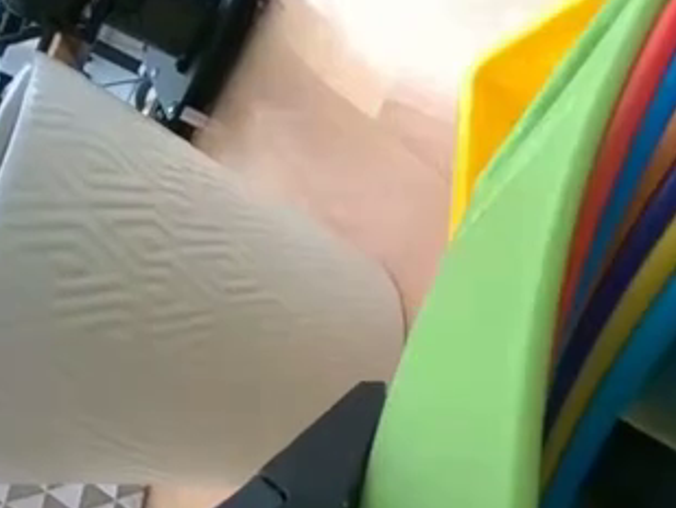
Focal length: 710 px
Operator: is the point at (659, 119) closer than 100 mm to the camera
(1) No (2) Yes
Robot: 2
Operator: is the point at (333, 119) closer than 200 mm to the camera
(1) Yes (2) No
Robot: 2
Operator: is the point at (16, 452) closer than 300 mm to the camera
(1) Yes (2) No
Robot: 1
